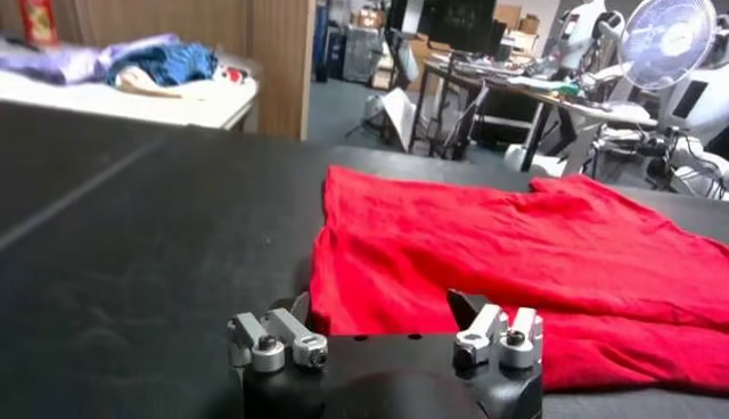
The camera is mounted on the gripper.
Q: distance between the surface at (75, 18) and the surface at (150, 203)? about 1.118 m
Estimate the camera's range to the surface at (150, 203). about 0.352 m
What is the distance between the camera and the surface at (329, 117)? about 3.858 m
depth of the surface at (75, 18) about 1.082 m
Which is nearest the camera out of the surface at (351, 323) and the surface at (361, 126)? the surface at (351, 323)
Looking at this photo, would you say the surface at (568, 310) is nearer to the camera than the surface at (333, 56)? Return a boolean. true
